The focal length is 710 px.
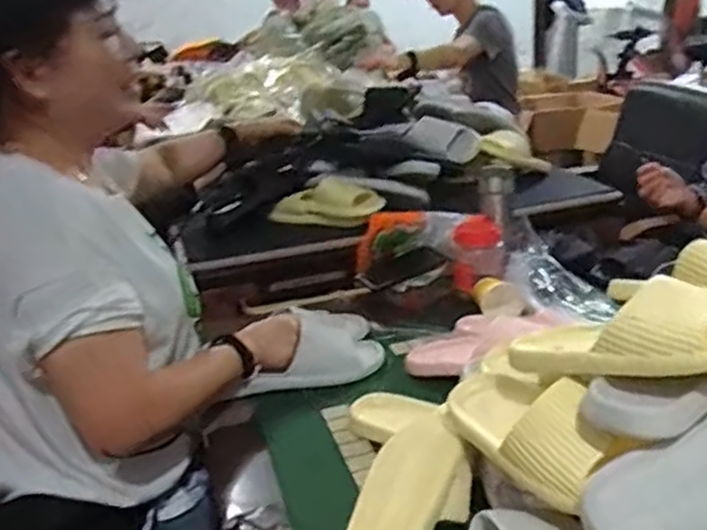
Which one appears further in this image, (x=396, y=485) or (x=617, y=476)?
(x=396, y=485)

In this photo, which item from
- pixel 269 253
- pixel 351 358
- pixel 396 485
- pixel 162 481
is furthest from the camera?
pixel 269 253

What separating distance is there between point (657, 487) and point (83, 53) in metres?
0.799

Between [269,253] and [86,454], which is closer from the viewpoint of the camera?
[86,454]

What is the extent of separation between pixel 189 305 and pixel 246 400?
154 millimetres

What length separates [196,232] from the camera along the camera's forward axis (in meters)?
1.323

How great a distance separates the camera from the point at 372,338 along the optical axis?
112.1 cm

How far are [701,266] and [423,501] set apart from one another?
359 millimetres

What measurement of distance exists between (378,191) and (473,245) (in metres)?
0.227

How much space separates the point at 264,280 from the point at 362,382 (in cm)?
33.8

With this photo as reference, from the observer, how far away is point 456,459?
0.706 meters

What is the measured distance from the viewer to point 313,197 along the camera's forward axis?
1.366 meters

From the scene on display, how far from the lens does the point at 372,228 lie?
1.262m

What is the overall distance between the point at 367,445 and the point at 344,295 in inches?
16.73

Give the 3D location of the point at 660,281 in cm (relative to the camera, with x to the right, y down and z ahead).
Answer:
(26.6, 1.4, 60.2)

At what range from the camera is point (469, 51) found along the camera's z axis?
2.131m

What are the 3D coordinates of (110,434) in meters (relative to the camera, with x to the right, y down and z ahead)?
(-0.281, 0.197, 0.841)

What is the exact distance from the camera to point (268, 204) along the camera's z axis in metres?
1.393

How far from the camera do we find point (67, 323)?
78.6cm

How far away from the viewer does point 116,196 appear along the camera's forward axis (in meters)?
0.943

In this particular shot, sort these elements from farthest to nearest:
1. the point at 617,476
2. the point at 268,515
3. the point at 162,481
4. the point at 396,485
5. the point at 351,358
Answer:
the point at 351,358 → the point at 162,481 → the point at 268,515 → the point at 396,485 → the point at 617,476

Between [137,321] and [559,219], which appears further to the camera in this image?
[559,219]

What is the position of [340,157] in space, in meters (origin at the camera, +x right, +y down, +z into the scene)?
(-0.024, -0.208, 1.384)
